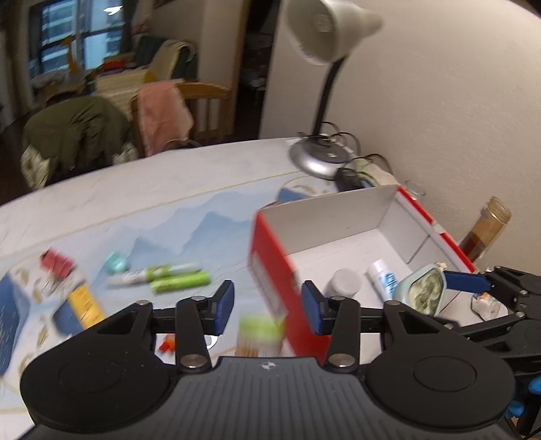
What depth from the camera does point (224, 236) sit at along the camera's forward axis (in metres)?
0.414

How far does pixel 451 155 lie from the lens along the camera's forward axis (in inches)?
20.23

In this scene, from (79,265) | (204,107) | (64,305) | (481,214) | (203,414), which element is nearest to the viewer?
(203,414)

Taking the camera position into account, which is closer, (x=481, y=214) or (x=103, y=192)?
(x=481, y=214)

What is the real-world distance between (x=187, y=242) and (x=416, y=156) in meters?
0.630

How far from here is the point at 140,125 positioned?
0.915m

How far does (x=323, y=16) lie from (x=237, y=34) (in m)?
1.795

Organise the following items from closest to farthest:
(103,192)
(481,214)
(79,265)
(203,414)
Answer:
(203,414) < (79,265) < (481,214) < (103,192)

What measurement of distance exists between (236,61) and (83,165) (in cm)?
150.4

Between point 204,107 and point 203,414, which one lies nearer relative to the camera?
point 203,414

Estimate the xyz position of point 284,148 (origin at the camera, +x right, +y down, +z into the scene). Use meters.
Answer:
(0.046, -0.211, 0.666)

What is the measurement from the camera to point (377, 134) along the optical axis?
698 mm

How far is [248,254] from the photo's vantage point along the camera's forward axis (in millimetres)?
395

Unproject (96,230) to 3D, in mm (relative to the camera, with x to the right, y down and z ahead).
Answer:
(-302, 8, 373)

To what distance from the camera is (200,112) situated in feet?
3.719

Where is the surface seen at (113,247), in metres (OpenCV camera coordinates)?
(-0.252, 0.036, 0.357)

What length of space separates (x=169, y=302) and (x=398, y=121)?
0.721m

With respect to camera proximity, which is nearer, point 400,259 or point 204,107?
point 400,259

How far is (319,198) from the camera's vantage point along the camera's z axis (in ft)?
1.122

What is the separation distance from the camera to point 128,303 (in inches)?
11.81

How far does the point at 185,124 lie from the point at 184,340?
115.4cm

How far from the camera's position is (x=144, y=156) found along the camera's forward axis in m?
1.047

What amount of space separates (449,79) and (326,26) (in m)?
0.377
